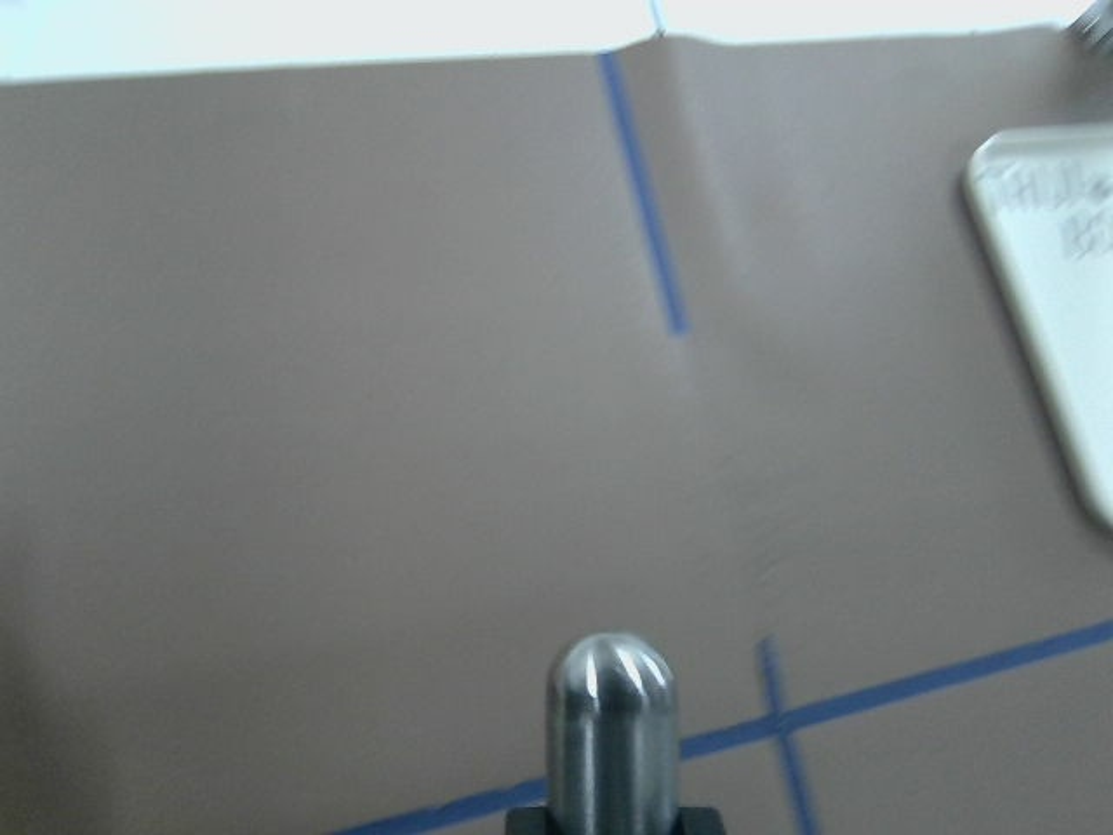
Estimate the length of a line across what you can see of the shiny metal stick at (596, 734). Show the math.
True size ~ 2.4 cm
Opposite edges: (548, 734), (675, 734)
Size in the image = 675 - 548 = 127 px
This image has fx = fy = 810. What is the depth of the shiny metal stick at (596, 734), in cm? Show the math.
Distance from the camera = focal length * true size / size in the image = 810 * 2.4 / 127 = 15.3 cm
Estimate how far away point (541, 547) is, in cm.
39.9
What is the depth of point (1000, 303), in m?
0.498
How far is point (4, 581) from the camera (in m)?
0.352
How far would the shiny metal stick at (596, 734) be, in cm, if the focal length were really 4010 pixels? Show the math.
Distance from the camera = focal length * true size / size in the image = 4010 * 2.4 / 127 = 75.8 cm
